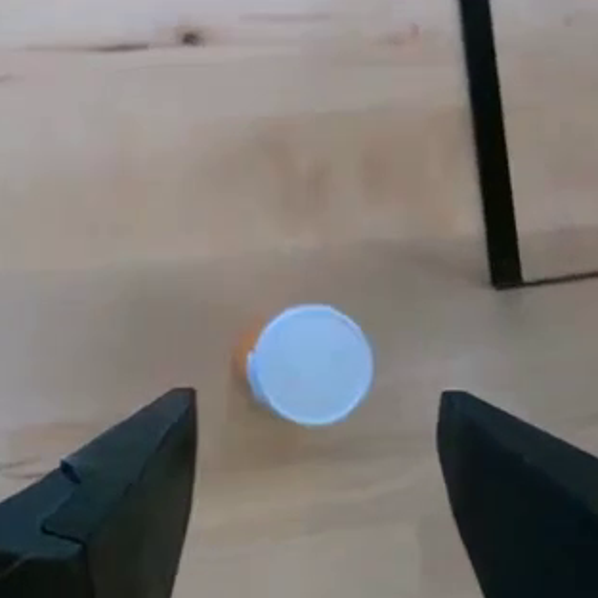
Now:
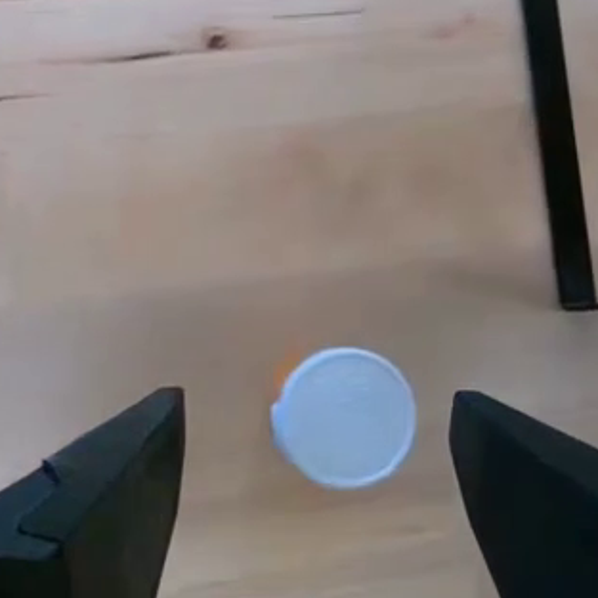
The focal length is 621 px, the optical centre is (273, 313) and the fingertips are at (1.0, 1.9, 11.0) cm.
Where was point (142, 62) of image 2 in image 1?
[120, 53]
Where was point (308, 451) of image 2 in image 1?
[277, 393]
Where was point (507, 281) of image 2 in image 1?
[445, 263]
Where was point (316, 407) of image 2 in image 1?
[286, 355]
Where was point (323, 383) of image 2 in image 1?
[292, 334]
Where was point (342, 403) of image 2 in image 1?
[309, 351]
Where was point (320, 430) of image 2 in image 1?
[289, 374]
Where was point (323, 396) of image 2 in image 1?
[292, 345]
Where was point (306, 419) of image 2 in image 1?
[277, 365]
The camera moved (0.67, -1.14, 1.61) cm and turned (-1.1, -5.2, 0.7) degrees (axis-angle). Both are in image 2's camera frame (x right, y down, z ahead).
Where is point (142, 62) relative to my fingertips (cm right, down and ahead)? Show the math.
Same point in image 1: (120, 53)
Lens distortion: small
Corrected for the turn = (120, 53) rotated by (1.1, 5.2, -0.7) degrees = (174, 45)
Parallax in x = 174 − 142 = 32 px
Pixels from centre = 174 − 273 = -99 px
Depth = (focal length × move right − pixels from centre × move ahead) / parallax = (621 × 0.67 − (-99) × 1.61) / 32 = (416.07 − (-159.39)) / 32 = 575.46 / 32 = 18.0 cm
Right of the camera = (x − centre x) × depth / focal length = (142 − 273) × 18.0 / 621 = -3.8 cm
Down from the camera = (y − centre y) × depth / focal length = (62 − 313) × 18.0 / 621 = -7.3 cm
Offset = (right, down, depth) − fingertips = (-3.8, -7.3, 18.0) − (1.0, 1.9, 11.0) = (-4.8, -9.2, 7.0) cm
Would the fingertips close on that exact spot? no
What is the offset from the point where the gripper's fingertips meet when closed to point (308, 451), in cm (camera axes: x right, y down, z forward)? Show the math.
Same point in image 1: (277, 393)
Lens distortion: small
Corrected for the turn = (277, 393) rotated by (1.1, 5.2, -0.7) degrees = (334, 381)
Parallax in y = 381 − 451 = -70 px
Pixels from centre = 381 − 313 = 68 px
Depth = (focal length × move down − pixels from centre × move ahead) / parallax = (621 × (-1.14) − 68 × 1.61) / (-70) = (-707.94 − 109.48) / (-70) = -817.42 / (-70) = 11.7 cm
Right of the camera = (x − centre x) × depth / focal length = (308 − 273) × 11.7 / 621 = 0.7 cm
Down from the camera = (y − centre y) × depth / focal length = (451 − 313) × 11.7 / 621 = 2.6 cm
Offset = (right, down, depth) − fingertips = (0.7, 2.6, 11.7) − (1.0, 1.9, 11.0) = (-0.3, 0.7, 0.7) cm
Would the fingertips close on that exact spot? yes
